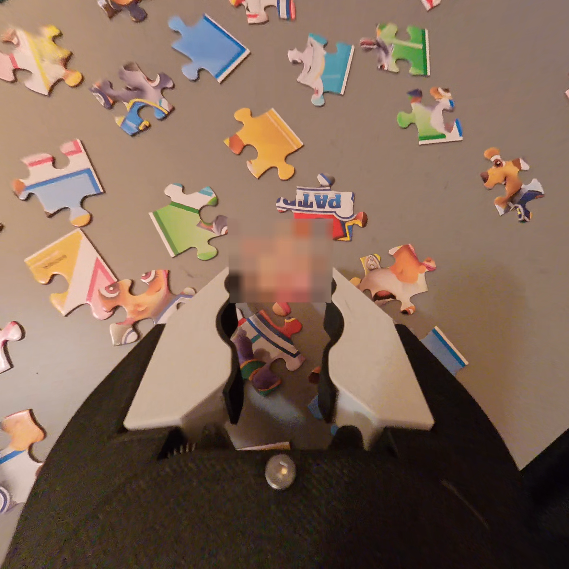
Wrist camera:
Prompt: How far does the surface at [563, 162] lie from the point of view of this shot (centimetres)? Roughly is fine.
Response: Approximately 19 cm.

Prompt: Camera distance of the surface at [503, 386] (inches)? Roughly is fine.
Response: Approximately 6 in.

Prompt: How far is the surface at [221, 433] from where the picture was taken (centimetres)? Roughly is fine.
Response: That's 6 cm.

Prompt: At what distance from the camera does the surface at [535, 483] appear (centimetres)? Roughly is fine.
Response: Depth: 18 cm.

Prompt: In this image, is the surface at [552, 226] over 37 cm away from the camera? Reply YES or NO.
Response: NO

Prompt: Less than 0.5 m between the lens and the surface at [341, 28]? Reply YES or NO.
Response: YES

